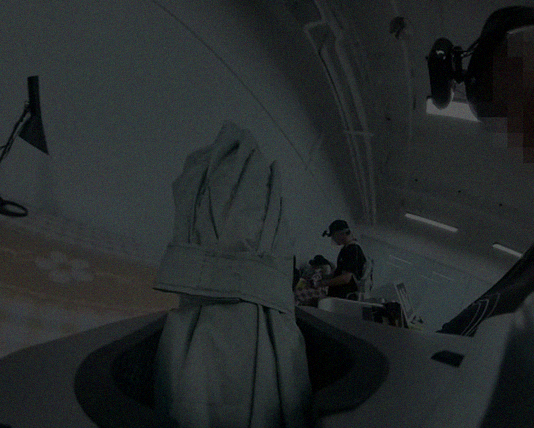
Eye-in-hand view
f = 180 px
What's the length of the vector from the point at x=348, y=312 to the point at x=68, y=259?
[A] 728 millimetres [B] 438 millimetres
A
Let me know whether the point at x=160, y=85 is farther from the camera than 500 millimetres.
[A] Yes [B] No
A
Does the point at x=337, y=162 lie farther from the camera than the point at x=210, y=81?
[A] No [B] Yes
B
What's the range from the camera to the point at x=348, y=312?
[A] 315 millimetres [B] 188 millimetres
B
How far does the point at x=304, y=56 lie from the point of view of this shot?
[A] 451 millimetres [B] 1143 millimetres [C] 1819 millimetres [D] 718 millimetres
C
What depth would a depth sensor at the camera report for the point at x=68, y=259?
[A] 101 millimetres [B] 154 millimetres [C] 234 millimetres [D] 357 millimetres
D
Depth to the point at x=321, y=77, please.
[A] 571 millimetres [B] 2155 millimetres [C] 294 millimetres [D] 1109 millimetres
B
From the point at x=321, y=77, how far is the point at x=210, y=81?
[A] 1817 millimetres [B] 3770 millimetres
A
